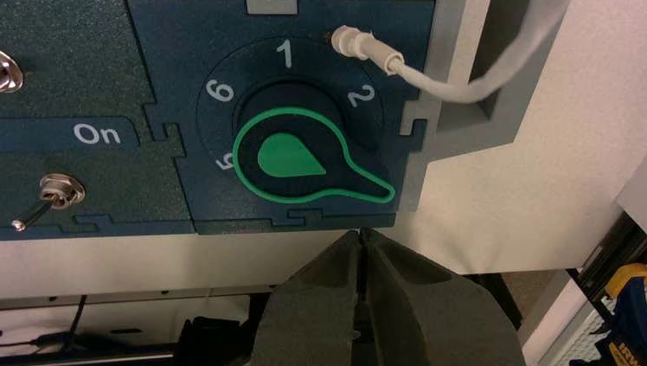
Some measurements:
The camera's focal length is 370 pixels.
Tell me if point <549, 104> is nearer to the camera than 20 cm. Nope
Checking: how far is the knob at <289, 155> from point <147, 110>? Report lengths in centimeters. Just the number. 5.8
For point <618, 315> and the knob at <289, 155>, whose distance to the camera is larger? point <618, 315>
is the camera less than 30 cm away from point <129, 356> Nope
What's the z-distance of point <116, 330> from the camera? Report lengths in centimeters. Just the number. 53.3
From where the camera is, is point <189, 270> the more distant one compared to point <554, 360>? Nope
